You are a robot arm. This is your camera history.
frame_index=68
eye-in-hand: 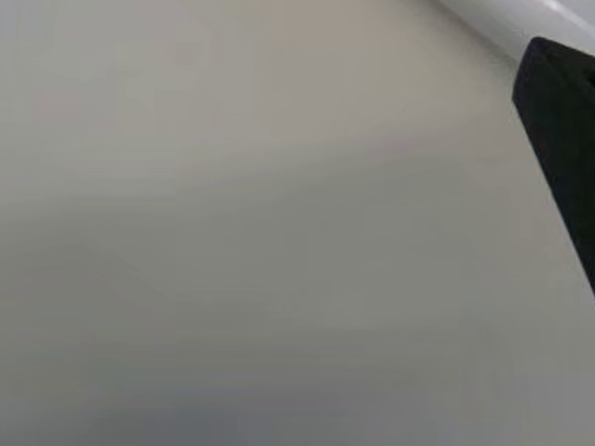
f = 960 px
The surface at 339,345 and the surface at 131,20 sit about 7.9 cm from each other.
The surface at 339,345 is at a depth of 20.4 cm.
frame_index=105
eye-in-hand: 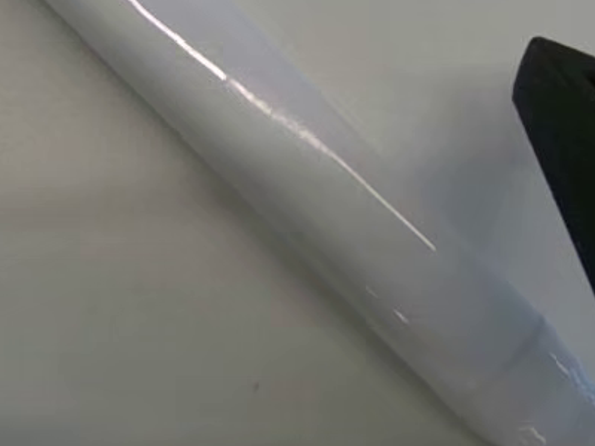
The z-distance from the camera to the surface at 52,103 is 12.5 cm.
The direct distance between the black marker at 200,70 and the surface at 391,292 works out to 3.6 cm.
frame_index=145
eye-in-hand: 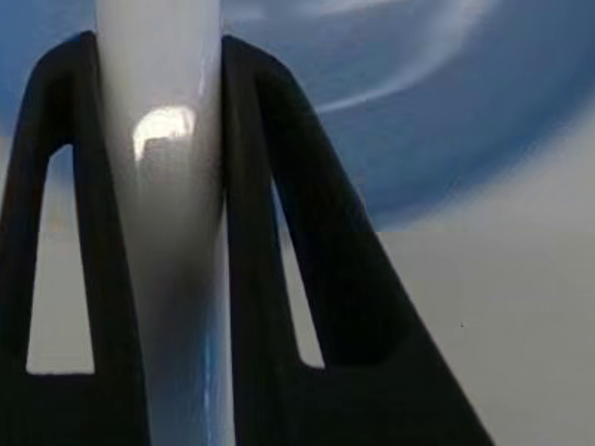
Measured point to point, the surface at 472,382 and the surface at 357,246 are 16.8 cm apart.
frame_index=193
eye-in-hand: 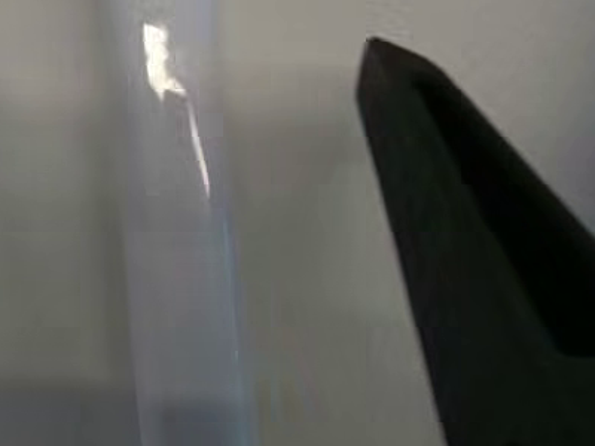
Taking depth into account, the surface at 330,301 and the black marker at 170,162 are 3.4 cm apart.
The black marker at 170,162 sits 12.8 cm from the camera.
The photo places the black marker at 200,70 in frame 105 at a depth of 11.7 cm.
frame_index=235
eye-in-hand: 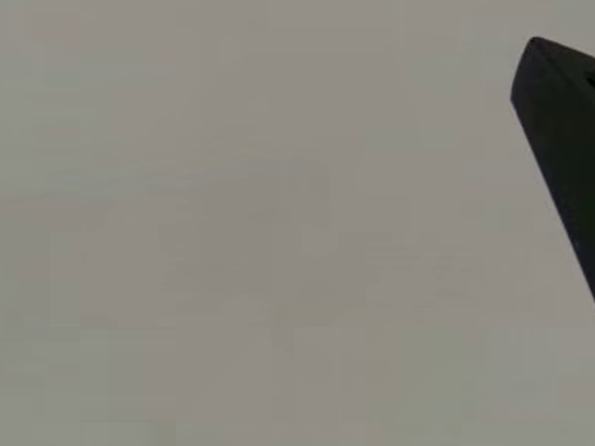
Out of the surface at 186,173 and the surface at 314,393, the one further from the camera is the surface at 186,173.
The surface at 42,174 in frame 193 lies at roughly 13.9 cm from the camera.
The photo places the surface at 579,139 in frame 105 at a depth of 11.1 cm.
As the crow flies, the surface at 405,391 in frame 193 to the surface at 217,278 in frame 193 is 3.5 cm.
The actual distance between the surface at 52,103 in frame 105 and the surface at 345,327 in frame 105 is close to 4.9 cm.
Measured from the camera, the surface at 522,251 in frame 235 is 22.6 cm away.
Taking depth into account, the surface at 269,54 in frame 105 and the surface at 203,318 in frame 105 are 3.6 cm apart.
